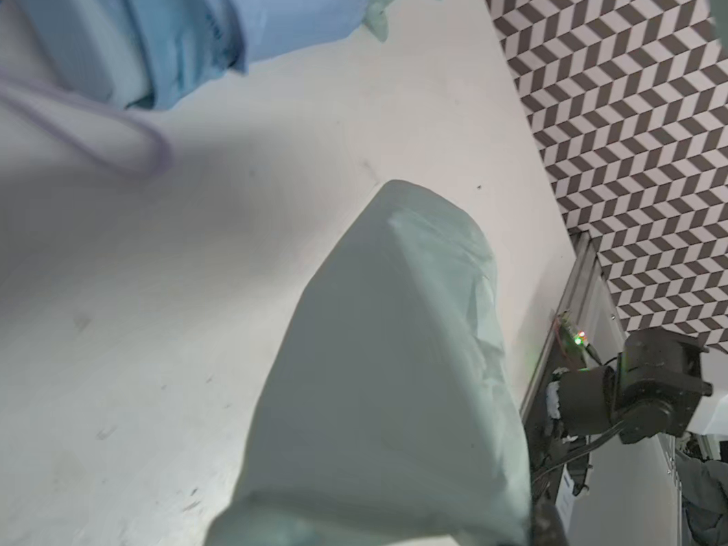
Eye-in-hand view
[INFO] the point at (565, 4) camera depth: 53.5 cm
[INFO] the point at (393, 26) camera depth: 37.2 cm
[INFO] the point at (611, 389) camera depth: 39.2 cm
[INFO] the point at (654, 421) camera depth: 34.8 cm
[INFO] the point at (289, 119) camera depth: 28.1 cm
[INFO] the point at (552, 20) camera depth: 55.3 cm
